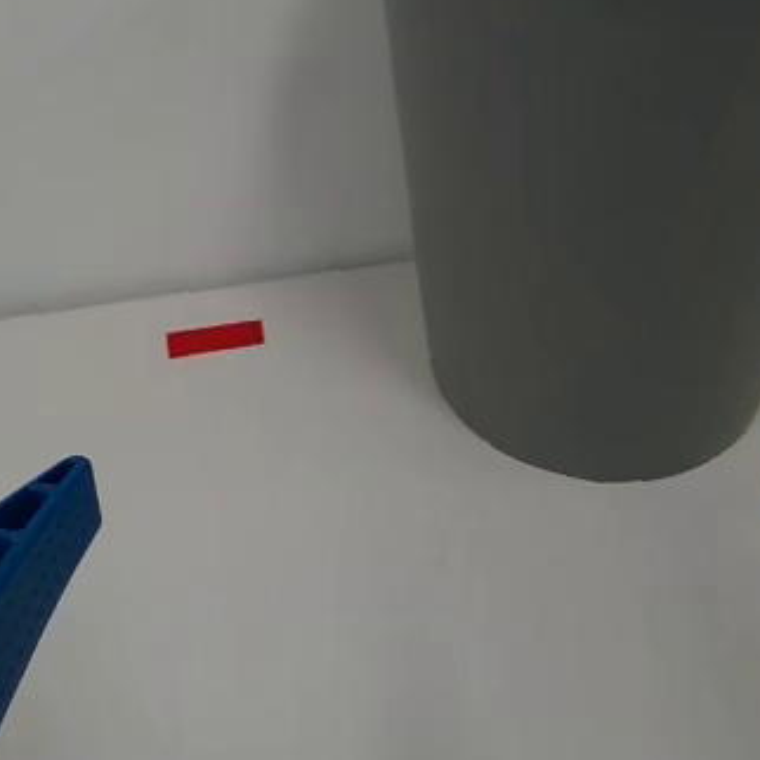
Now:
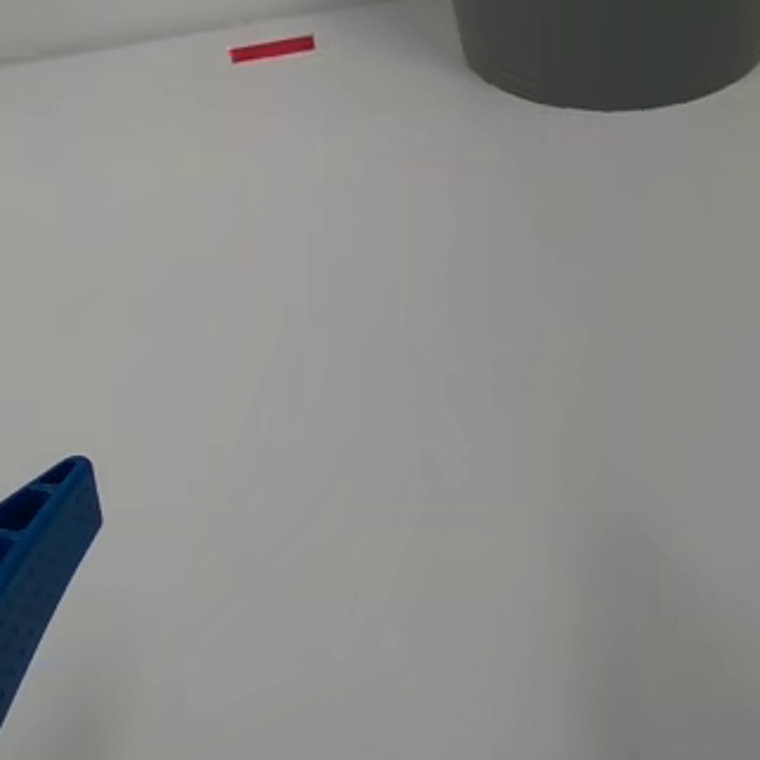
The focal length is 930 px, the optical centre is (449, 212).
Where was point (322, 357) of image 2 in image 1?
out of view
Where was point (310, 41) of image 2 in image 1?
[256, 331]
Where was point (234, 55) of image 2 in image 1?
[171, 344]
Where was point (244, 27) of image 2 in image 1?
[180, 299]
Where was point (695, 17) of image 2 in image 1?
[700, 402]
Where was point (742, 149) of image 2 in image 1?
[747, 562]
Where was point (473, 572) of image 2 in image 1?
out of view
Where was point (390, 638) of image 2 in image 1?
out of view
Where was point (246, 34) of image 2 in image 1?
[183, 310]
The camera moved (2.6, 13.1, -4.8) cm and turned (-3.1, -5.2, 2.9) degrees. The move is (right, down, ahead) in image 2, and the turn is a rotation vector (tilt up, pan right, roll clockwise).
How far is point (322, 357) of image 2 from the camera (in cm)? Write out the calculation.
Same point in image 1: out of view, so can't triangulate
Estimated depth ≈ 30.9 cm
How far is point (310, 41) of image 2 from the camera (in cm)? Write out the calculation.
Same point in image 1: (256, 331)
Lens distortion: small
Corrected for the turn = (256, 331) rotated by (3.1, 5.2, -2.9) degrees = (348, 286)
Shift in y = 286 - 41 = 245 px
Pixels from centre = 286 - 212 = 74 px
Depth = (focal length × move down - pixels from centre × move ahead) / shift = (930 × 13.1 - 74 × (-4.8)) / 245 = (12183 - (-355.2)) / 245 = 12538.2 / 245 = 51.2 cm
